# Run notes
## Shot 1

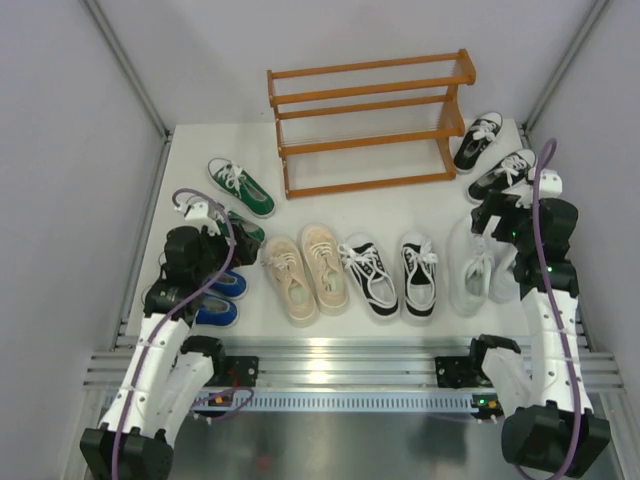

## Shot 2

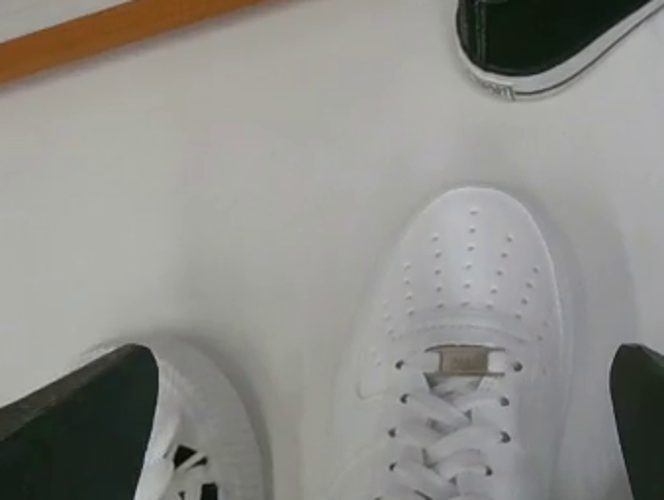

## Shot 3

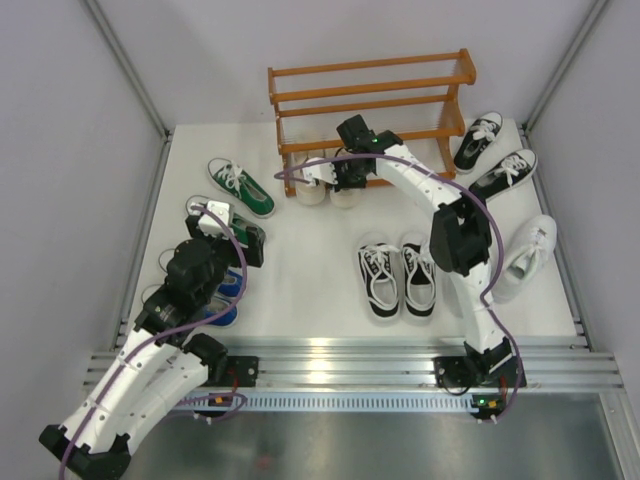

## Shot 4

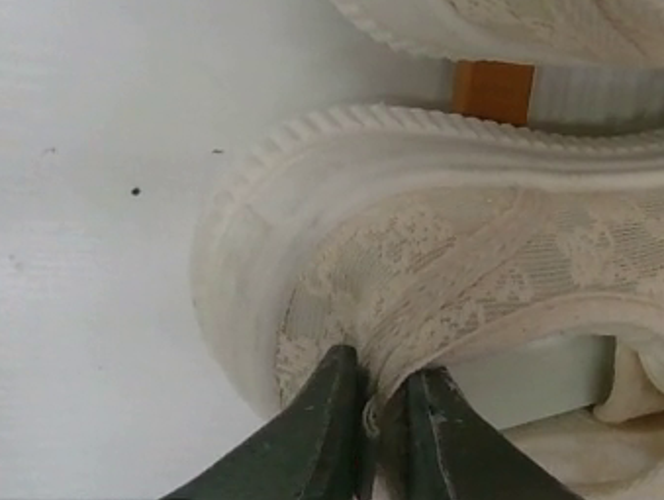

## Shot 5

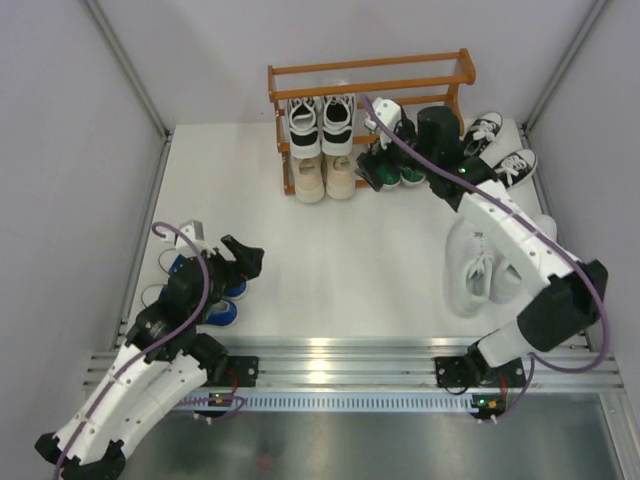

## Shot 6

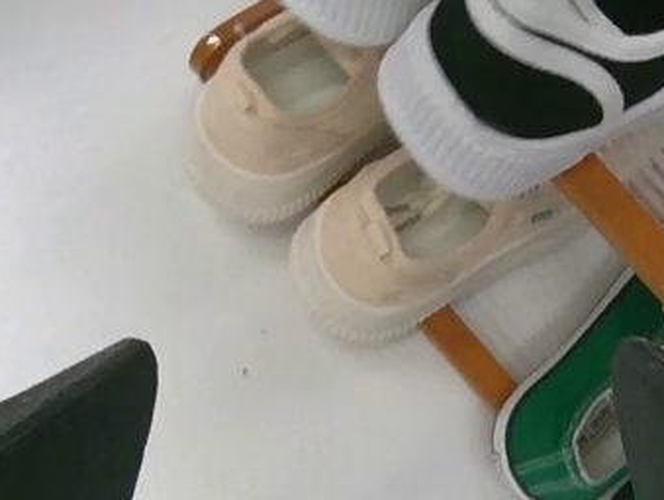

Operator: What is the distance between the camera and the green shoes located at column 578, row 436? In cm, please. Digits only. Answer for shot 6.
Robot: 34.1
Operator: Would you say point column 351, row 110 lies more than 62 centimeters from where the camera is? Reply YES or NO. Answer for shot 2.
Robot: NO
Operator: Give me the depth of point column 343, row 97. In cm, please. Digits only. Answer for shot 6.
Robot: 36.5
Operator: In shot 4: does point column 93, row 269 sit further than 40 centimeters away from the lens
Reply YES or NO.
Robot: NO
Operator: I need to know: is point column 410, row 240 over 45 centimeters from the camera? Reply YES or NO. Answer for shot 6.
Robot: NO
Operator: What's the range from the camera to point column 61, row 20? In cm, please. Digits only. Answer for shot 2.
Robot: 43.8
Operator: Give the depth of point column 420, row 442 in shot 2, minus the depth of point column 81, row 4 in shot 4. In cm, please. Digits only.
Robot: 6.8
